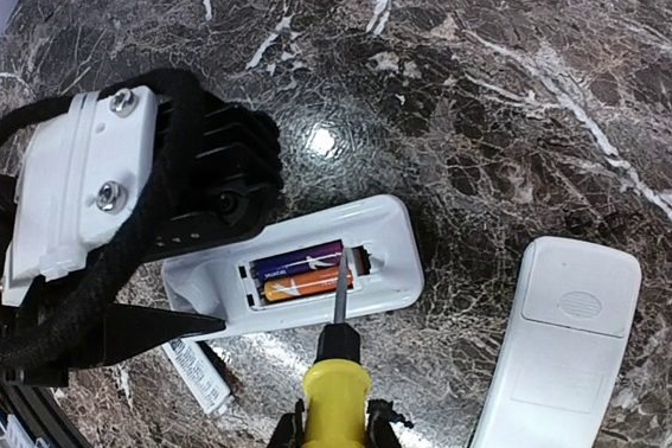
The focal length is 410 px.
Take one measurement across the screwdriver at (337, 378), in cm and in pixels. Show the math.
True size: about 1.8 cm
Edge pixels: (304, 378), (370, 378)
Size in the image = 370 - 304 = 66 px
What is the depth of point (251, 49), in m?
0.219
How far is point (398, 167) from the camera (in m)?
0.187
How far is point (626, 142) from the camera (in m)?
0.152
